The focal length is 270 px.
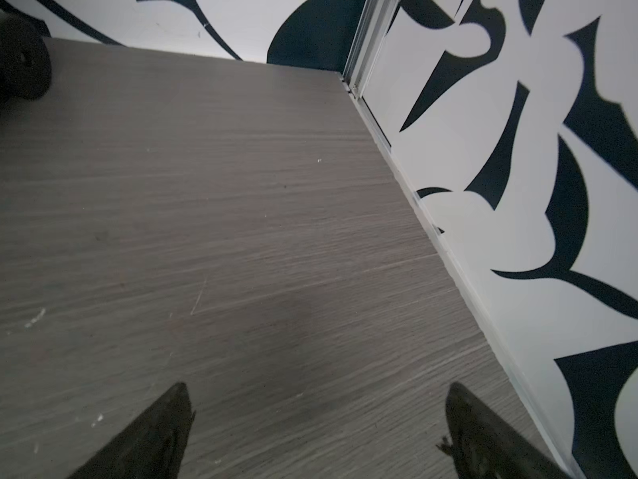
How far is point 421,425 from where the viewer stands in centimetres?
19.1

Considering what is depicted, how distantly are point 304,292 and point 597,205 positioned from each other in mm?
247

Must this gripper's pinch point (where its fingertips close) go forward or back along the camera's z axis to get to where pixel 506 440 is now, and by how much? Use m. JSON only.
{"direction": "back", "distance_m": 0.026}

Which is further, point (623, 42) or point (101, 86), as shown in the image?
point (101, 86)

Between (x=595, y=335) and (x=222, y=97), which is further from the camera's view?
(x=222, y=97)

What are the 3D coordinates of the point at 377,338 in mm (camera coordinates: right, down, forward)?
(48, 76, 220)

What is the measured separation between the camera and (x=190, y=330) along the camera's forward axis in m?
0.18

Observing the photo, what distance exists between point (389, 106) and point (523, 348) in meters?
0.35

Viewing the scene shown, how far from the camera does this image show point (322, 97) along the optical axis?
0.40 metres

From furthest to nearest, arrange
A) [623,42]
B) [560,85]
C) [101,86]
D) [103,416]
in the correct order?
[101,86] > [560,85] > [623,42] > [103,416]

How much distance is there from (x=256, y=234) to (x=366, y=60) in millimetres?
371

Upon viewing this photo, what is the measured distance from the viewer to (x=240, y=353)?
185 millimetres

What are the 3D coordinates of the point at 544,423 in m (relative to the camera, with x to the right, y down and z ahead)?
(0.212, 0.162, 0.249)

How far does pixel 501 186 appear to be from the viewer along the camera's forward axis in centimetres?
28.4

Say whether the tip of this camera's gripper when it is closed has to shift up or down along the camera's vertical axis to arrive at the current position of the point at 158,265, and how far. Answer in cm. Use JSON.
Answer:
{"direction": "up", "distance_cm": 3.3}

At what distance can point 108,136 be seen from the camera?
9.97 inches

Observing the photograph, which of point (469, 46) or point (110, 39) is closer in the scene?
point (469, 46)

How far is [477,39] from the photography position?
0.29 meters

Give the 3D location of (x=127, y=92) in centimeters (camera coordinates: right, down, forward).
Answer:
(-20.6, -14.8, 29.1)

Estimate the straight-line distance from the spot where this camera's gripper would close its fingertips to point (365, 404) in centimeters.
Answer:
11.6

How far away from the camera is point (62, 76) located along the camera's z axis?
27.8cm

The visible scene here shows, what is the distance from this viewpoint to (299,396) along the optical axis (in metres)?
0.18

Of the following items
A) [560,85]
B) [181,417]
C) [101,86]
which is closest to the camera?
[181,417]

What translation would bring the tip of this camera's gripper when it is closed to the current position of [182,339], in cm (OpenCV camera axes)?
(-9.1, 1.2, 8.6)

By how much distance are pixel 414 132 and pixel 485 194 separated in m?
0.14

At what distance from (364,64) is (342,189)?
0.27 meters
